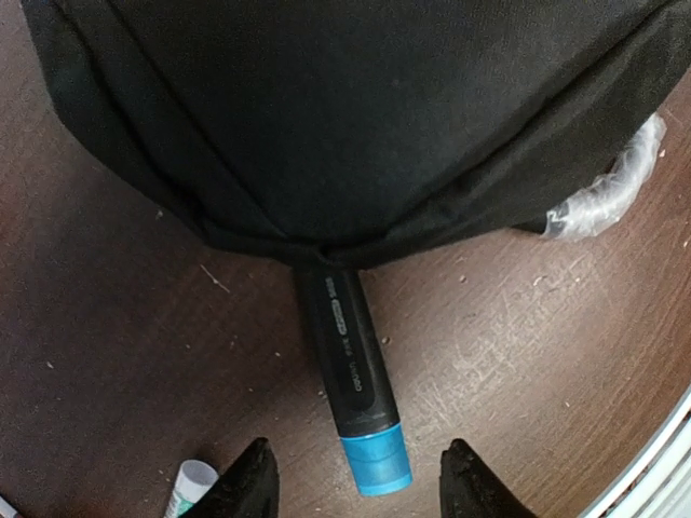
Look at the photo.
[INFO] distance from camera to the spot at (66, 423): 6.3 inches
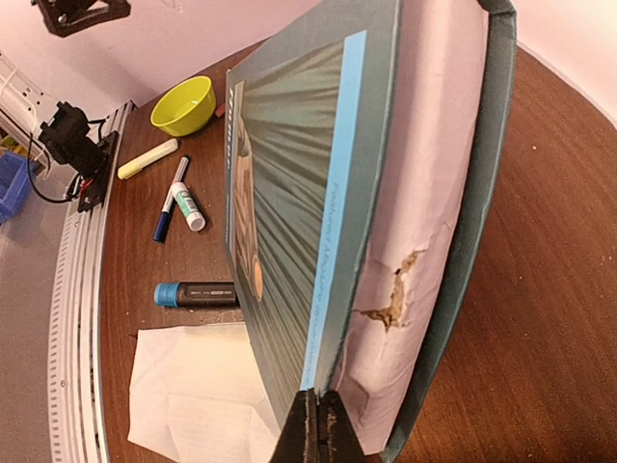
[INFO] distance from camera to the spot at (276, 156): 4.7 inches
